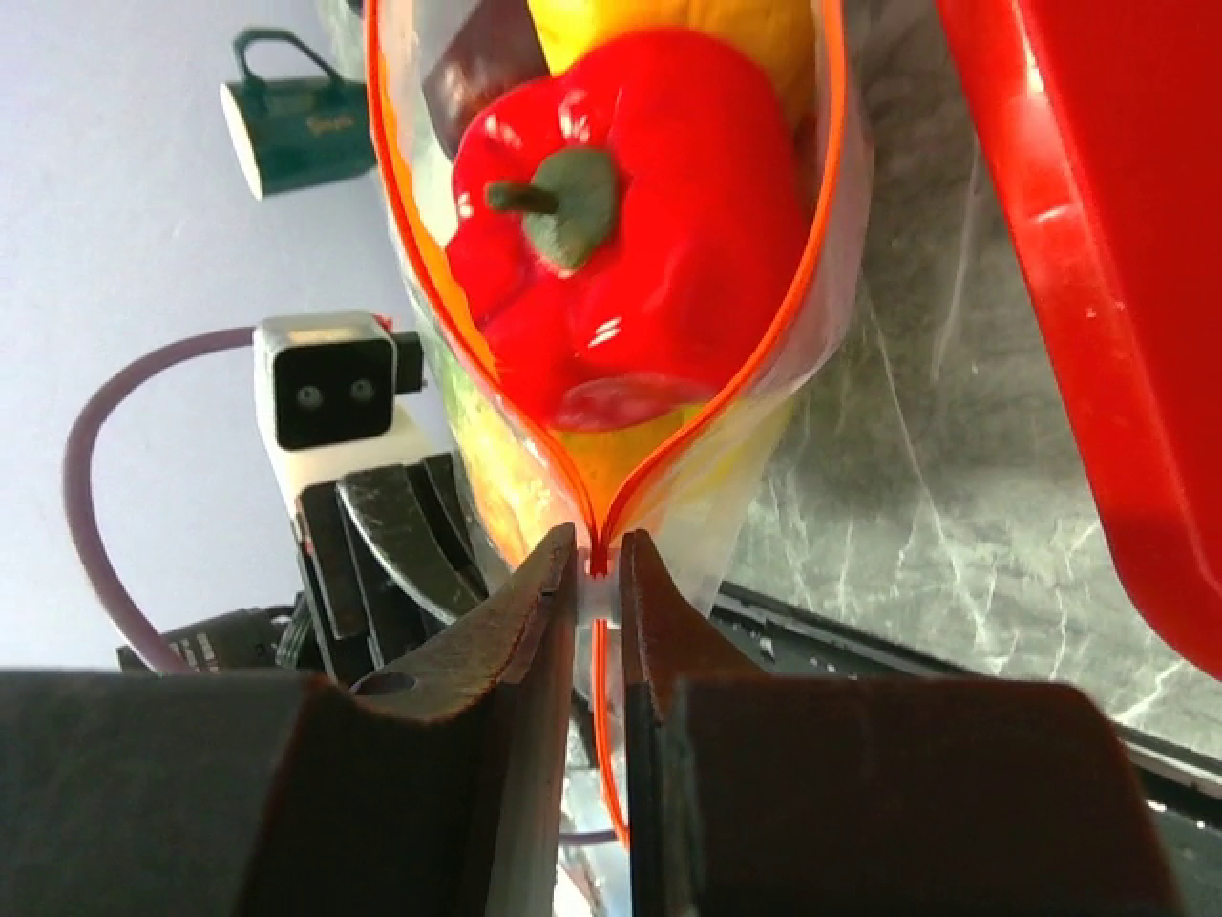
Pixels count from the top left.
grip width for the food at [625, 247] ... 7 cm.
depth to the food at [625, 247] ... 15 cm.
